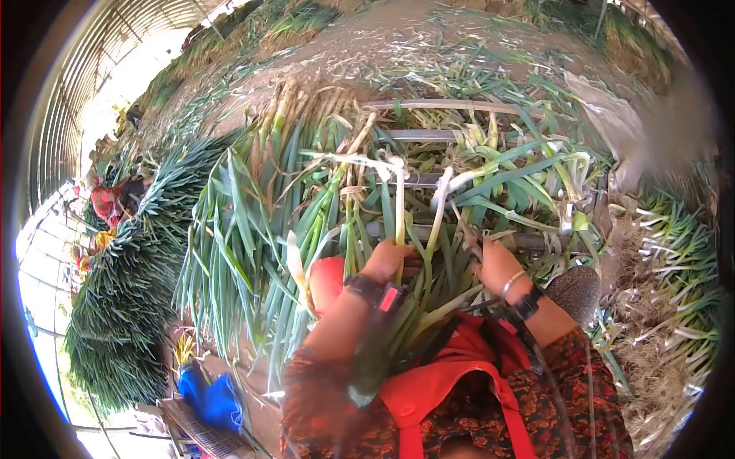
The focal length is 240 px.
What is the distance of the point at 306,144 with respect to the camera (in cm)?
71.6

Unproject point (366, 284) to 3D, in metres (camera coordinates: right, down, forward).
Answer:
(-0.016, 0.080, 0.380)

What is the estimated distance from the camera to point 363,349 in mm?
337

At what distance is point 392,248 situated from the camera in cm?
42.2

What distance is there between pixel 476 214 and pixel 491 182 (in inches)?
3.81

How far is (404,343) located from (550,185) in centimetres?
55.9

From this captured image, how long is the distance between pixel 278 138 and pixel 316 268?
0.461 meters

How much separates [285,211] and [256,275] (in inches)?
7.76

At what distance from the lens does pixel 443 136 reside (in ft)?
2.238

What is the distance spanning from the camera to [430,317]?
0.428 metres

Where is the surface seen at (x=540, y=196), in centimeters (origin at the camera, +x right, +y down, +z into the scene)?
(43.7, -10.5, 51.2)

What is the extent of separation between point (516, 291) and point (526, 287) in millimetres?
19

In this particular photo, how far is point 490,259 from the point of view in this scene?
15.58 inches

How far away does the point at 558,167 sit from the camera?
20.09 inches

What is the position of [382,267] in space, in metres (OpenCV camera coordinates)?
(0.010, 0.053, 0.394)

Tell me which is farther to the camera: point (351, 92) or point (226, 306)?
point (351, 92)

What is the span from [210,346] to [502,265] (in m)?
1.331

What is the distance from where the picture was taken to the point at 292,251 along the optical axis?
0.449 metres

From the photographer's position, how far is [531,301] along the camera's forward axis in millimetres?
307
